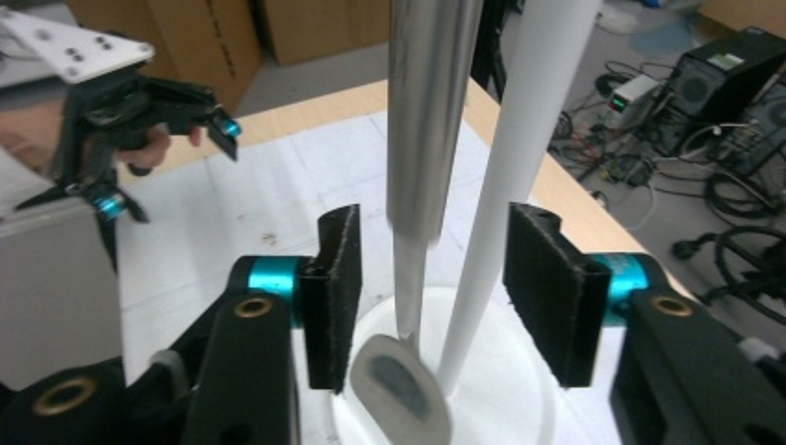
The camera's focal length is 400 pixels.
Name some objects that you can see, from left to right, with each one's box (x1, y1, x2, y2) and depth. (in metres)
1. black electronic device: [0, 7, 241, 222], 0.325 m
2. cardboard box: [67, 0, 261, 111], 1.426 m
3. cardboard box: [254, 0, 389, 65], 1.741 m
4. white power adapter: [601, 74, 660, 130], 1.496 m
5. black electronic device: [643, 28, 786, 156], 1.294 m
6. black electronic device: [708, 78, 786, 176], 1.391 m

